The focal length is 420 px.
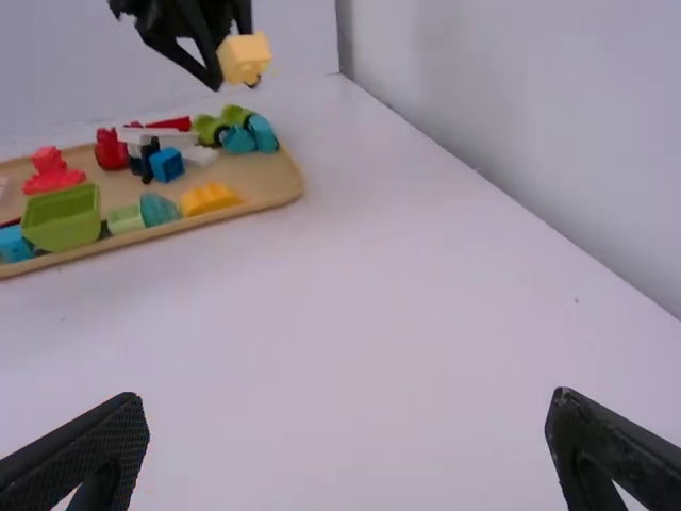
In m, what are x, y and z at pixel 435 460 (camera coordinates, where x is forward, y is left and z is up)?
(0.245, -0.055, -0.118)

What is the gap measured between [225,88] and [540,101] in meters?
0.562

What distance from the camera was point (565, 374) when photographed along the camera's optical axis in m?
0.283

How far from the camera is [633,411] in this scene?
26.1cm

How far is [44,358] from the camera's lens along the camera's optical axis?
31.9cm

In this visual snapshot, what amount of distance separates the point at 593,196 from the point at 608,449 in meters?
0.372

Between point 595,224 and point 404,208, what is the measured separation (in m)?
0.181

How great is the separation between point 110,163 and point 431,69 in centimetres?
44.4

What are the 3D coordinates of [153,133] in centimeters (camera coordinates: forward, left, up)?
(51.9, 23.5, 15.9)

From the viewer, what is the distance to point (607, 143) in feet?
1.164

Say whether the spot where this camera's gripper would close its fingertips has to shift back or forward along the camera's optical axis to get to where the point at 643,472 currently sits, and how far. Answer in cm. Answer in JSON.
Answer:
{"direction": "back", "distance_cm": 3.0}

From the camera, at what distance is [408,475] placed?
0.785 feet

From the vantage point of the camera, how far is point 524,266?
0.367m

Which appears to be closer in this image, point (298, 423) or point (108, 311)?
point (298, 423)

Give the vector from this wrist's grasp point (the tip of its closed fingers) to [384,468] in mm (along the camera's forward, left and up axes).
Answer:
(148, -24, -87)

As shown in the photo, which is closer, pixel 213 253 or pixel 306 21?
pixel 213 253

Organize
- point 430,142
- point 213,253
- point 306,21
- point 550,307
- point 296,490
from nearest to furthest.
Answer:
point 296,490
point 550,307
point 213,253
point 430,142
point 306,21

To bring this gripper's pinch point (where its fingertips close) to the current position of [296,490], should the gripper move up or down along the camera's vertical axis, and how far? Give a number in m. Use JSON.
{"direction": "down", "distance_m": 0.096}

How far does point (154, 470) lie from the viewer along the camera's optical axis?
249 mm

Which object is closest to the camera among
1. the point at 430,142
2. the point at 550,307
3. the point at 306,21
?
the point at 550,307

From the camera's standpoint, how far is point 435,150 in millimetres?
544

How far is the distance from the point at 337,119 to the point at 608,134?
15.15 inches

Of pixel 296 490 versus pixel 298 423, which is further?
pixel 298 423

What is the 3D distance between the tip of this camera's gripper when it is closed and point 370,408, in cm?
18.9

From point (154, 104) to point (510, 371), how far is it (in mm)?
705

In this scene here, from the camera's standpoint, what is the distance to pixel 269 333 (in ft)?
1.066

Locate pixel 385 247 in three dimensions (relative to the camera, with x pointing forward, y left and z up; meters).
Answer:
(0.397, -0.042, 0.012)
